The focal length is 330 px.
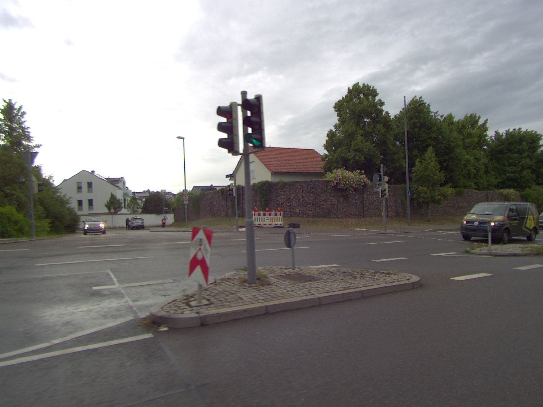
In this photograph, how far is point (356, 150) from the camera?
3326 centimetres

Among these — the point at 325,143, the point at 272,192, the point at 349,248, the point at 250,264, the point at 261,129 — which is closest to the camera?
the point at 261,129

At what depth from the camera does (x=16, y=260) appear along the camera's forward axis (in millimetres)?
8550

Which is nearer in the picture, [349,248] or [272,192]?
[349,248]

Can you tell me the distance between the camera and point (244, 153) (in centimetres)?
592

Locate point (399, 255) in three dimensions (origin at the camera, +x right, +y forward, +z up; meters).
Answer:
(4.14, 11.06, -1.62)

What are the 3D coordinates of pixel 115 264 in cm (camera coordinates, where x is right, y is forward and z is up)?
(-400, 831, -150)

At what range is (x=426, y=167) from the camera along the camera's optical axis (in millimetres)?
30940

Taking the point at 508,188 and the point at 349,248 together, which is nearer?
the point at 349,248

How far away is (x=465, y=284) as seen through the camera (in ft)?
22.4

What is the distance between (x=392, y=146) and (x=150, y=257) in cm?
3139

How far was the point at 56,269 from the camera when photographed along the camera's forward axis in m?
7.62

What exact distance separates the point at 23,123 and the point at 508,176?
64233 millimetres

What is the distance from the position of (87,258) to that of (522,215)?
66.0 ft

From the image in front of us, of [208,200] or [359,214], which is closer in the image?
[359,214]

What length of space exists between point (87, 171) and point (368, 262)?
195 ft

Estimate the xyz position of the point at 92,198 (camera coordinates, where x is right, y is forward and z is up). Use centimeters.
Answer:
(-3148, 5692, 82)

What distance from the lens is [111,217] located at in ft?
168

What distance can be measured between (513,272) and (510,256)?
10.4 ft

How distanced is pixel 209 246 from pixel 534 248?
1271 cm

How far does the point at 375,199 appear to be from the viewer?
2966cm

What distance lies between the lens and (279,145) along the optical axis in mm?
46345

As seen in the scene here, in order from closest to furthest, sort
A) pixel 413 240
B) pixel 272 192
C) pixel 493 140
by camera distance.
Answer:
pixel 413 240
pixel 272 192
pixel 493 140
